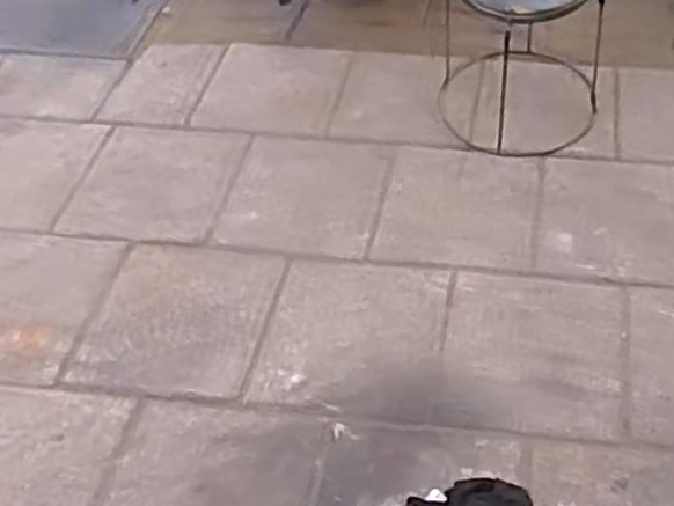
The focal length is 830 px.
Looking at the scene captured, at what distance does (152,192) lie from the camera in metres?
1.410

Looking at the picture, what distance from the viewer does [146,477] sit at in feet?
3.634

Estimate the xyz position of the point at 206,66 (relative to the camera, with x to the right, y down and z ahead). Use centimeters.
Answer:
(-24.0, -35.5, 159.4)

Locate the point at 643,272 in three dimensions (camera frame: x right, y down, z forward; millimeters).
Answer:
(446, 30, 1172)

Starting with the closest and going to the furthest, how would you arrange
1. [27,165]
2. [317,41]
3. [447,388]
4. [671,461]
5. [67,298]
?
[671,461], [447,388], [67,298], [27,165], [317,41]

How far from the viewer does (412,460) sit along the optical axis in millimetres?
1067

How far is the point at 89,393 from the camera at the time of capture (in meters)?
1.187

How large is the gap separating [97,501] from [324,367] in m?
0.303

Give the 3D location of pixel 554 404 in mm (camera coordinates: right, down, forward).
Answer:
(285, 195, 1088)

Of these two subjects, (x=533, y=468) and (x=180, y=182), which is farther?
(x=180, y=182)

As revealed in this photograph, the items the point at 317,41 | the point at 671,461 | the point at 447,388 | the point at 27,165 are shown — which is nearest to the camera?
the point at 671,461

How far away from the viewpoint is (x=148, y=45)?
1658 millimetres

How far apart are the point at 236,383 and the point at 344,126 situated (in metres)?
0.504

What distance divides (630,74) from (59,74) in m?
1.060

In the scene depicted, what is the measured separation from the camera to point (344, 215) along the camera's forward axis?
1.318m

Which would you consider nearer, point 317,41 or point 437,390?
point 437,390

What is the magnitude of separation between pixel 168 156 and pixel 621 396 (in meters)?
0.830

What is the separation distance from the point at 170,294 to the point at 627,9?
1.002 m

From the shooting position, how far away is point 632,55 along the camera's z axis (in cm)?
147.5

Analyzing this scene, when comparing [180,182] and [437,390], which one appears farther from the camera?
[180,182]

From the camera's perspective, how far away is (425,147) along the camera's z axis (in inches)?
54.72

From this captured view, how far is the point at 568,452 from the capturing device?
41.23 inches

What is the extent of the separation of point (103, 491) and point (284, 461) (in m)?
0.213
